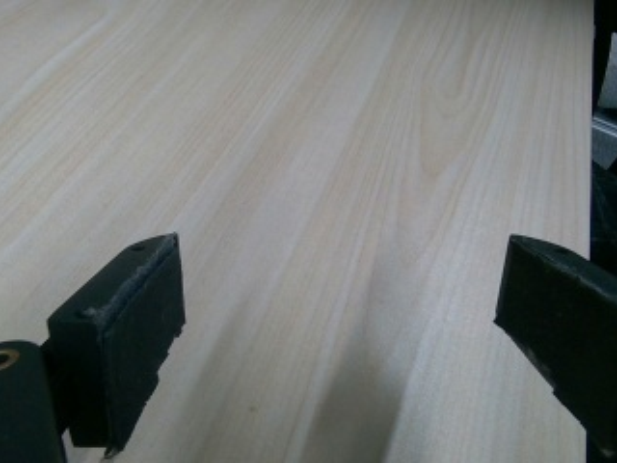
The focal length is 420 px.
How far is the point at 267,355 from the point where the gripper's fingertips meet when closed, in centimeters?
3.9

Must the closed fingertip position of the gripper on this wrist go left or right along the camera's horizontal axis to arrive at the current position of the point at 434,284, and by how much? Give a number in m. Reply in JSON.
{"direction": "right", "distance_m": 0.035}

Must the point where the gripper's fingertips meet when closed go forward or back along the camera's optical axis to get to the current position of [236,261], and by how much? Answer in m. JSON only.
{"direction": "forward", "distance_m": 0.025}

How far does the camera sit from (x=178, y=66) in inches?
6.95

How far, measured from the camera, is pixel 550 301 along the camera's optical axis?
80 millimetres

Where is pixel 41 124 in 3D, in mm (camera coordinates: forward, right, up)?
(151, -98, 39)

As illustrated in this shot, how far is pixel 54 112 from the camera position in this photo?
154 mm

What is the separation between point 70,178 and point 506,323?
14.1cm

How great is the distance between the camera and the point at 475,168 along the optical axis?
0.580 feet

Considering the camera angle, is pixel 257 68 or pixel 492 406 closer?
pixel 492 406

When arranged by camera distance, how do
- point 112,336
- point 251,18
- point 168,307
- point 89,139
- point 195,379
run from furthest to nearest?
point 251,18 > point 89,139 > point 195,379 > point 168,307 > point 112,336

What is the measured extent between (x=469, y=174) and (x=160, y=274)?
5.44 inches

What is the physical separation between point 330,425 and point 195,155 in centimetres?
10.4

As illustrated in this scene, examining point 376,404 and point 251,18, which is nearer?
point 376,404

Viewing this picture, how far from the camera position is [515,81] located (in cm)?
21.1

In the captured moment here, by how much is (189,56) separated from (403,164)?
0.104m

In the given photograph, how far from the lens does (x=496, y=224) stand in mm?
164

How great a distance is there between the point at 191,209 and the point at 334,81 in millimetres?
91

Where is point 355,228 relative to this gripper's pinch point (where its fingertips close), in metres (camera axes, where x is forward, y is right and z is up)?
(0.039, 0.008, 0.007)

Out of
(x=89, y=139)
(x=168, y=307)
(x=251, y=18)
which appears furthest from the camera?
(x=251, y=18)

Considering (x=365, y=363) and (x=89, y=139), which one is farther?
(x=89, y=139)

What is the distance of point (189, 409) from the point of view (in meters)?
0.113

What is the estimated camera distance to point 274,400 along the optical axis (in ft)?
0.389

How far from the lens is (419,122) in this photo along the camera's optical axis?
7.26 inches

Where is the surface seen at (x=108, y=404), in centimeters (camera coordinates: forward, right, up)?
(6.3, -3.0, -2.6)

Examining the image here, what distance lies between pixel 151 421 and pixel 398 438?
0.225 feet

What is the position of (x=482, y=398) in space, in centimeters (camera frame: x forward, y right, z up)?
(12.9, 5.4, -5.1)
